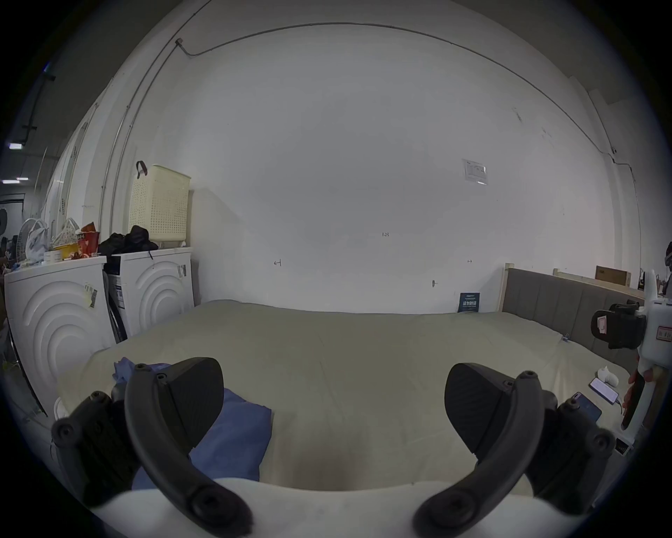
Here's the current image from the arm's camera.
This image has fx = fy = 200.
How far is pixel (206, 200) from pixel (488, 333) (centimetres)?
186.6 cm
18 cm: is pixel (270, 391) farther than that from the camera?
yes
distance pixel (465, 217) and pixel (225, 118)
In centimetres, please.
186.3 cm
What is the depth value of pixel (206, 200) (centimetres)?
113.9 cm
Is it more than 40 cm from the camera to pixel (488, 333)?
yes
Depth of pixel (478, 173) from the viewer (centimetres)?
105.2 cm
